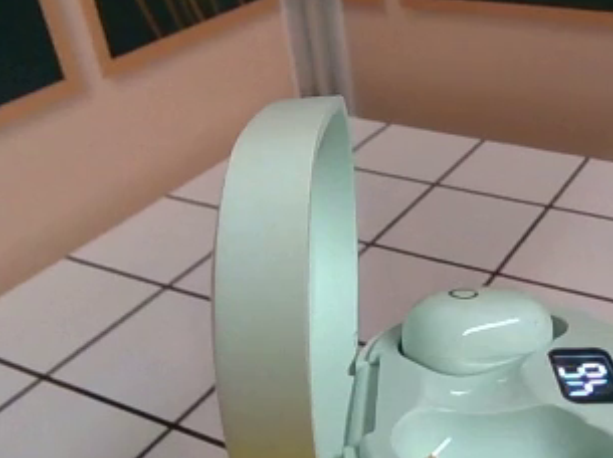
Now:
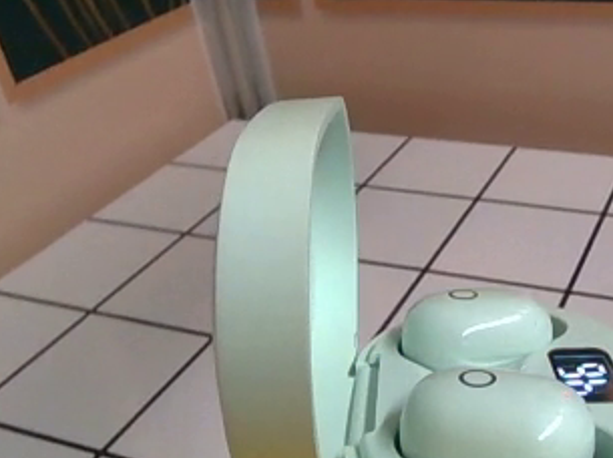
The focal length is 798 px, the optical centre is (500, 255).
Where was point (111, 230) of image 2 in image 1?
[188, 208]
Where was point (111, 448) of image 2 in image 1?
[183, 423]
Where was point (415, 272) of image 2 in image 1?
[485, 274]
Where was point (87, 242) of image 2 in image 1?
[165, 218]
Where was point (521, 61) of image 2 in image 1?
[600, 72]
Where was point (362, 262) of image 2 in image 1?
[433, 260]
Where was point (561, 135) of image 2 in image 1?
out of view
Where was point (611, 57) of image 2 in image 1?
out of view
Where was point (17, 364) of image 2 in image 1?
[95, 332]
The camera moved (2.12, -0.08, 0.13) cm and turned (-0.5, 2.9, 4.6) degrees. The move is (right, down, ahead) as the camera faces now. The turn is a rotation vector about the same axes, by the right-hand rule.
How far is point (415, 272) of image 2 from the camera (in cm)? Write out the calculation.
Match in image 1: (485, 274)
Lens distortion: small
With the camera's turn undone = (485, 274) rotated by (0.5, -2.9, -4.6) degrees = (446, 270)
Parallax in x = 446 - 415 = 31 px
Pixels from centre = 446 - 500 = -54 px
Depth = (focal length * move right - pixels from centre * move ahead) / parallax = (798 * 2.12 - (-54) * 0.13) / 31 = (1691.76 - (-7.02)) / 31 = 1698.78 / 31 = 54.8 cm
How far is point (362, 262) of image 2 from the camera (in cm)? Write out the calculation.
Match in image 1: (433, 260)
Lens distortion: small
With the camera's turn undone = (433, 260) rotated by (0.5, -2.9, -4.6) degrees = (393, 260)
Parallax in x = 393 - 362 = 31 px
Pixels from centre = 393 - 500 = -107 px
Depth = (focal length * move right - pixels from centre * move ahead) / parallax = (798 * 2.12 - (-107) * 0.13) / 31 = (1691.76 - (-13.91)) / 31 = 1705.67 / 31 = 55.0 cm
